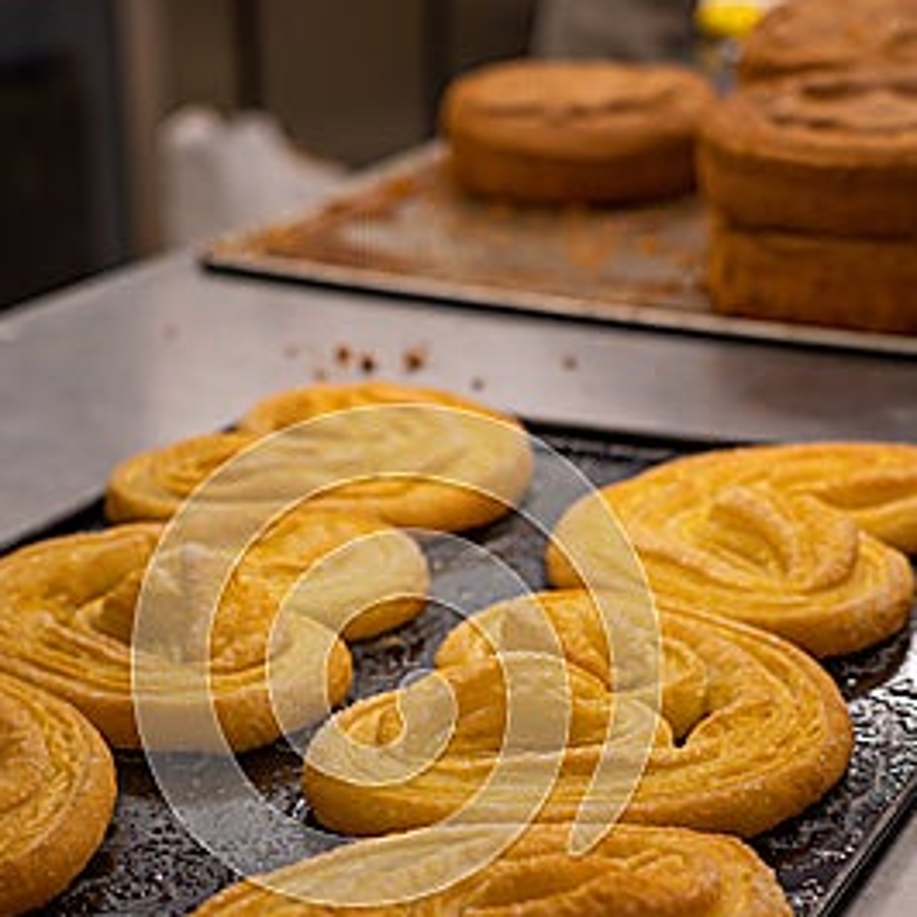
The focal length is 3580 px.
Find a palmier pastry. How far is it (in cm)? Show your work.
Pixel: (587, 729)
Endpoints: (311, 749), (842, 715)
Apparent size = √((842 - 311)² + (749 - 715)²) = 532 px
Physical size ≈ 11.5 cm
Depth = focal length · physical size / apparent size = 3580 · 11.5 / 532 = 77.4 cm
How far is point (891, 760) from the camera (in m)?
0.780
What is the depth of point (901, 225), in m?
1.073
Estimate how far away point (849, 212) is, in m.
1.075
